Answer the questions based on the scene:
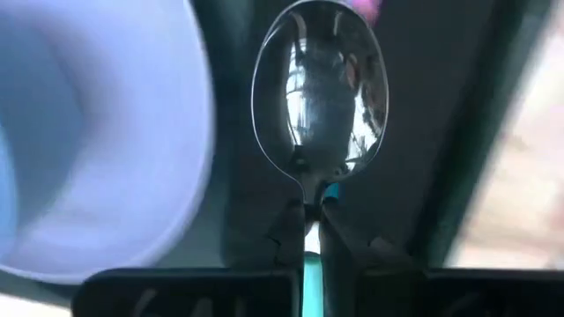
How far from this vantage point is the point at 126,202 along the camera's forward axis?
19.9cm

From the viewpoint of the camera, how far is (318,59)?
0.094 m

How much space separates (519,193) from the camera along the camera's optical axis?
17.7cm

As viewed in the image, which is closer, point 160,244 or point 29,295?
point 160,244

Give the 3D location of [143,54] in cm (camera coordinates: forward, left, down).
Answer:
(17.0, 8.3, -6.3)

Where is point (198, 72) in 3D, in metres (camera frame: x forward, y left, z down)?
(0.150, 0.044, -0.046)

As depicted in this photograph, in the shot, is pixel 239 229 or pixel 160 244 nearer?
pixel 160 244

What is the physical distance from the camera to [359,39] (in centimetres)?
9.3

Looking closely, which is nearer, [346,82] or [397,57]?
[346,82]

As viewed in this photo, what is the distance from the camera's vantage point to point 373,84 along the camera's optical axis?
3.77 inches

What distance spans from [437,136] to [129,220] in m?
0.203

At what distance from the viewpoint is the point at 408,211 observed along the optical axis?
0.178 meters

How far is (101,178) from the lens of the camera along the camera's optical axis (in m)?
0.206

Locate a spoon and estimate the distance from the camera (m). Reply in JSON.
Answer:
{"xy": [321, 97], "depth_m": 0.096}

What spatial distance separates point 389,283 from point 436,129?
141 millimetres

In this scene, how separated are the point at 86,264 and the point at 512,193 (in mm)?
282

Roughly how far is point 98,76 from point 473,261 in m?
0.277

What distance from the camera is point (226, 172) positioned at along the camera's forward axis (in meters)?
0.195
